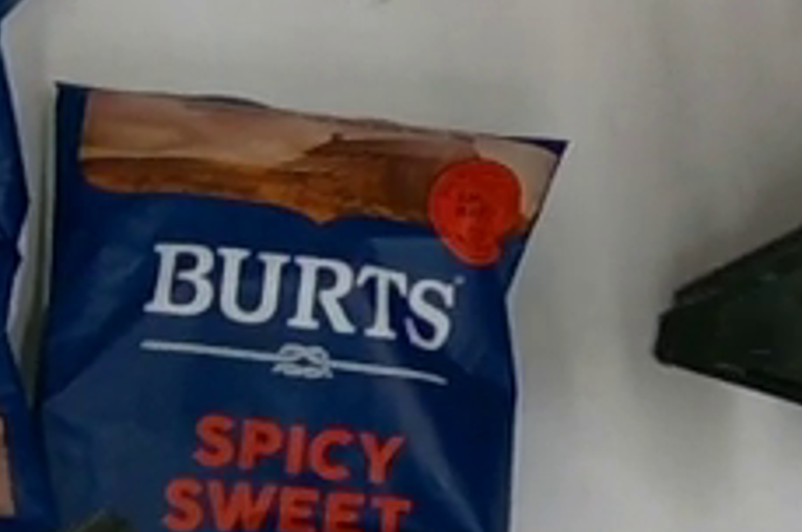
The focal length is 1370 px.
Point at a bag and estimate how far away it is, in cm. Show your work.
Pixel: (274, 362)
Edge pixels: (51, 447), (510, 458)
Size in the image = √((510 − 51)² + (458 − 447)²) = 459 px
Real size ≈ 11.6 cm
Distance = focal length × real size ÷ size in the image = 1370 × 11.6 ÷ 459 = 34.6 cm
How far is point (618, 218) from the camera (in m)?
0.41
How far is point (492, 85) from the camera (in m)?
0.41
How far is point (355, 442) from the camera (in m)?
0.35
